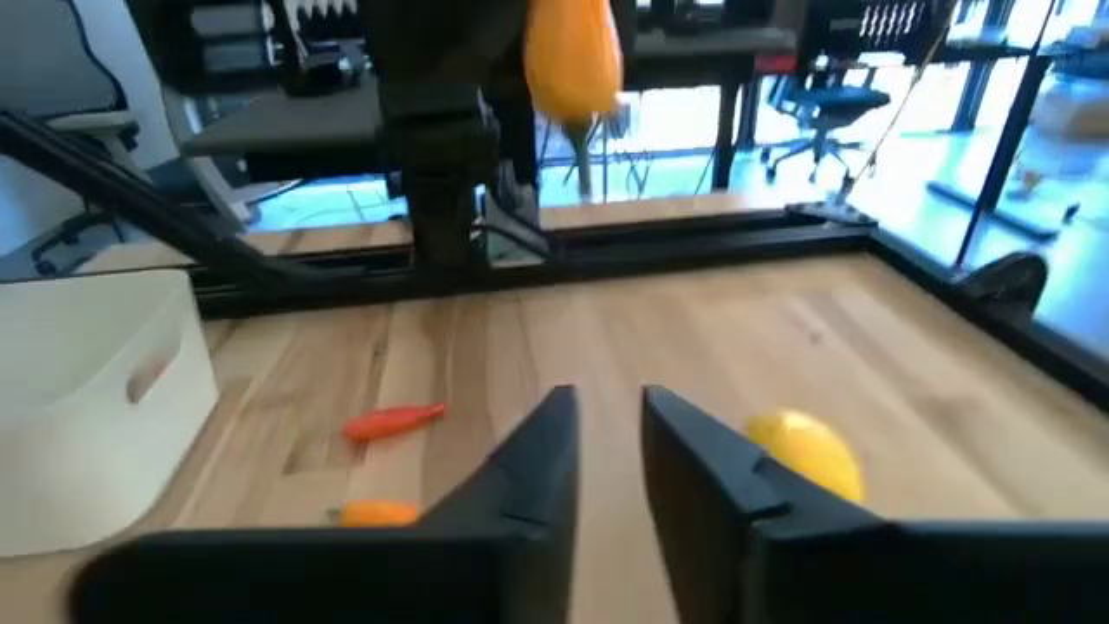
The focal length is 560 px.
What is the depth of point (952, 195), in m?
3.069
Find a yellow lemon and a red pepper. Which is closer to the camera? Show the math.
Yellow lemon: at (803, 442), depth ≈ 24.2 cm
Red pepper: at (390, 422), depth ≈ 31.9 cm
Comparison: 24.2 < 31.9
Answer: yellow lemon
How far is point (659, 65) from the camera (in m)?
0.730
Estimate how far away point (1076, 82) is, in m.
3.243
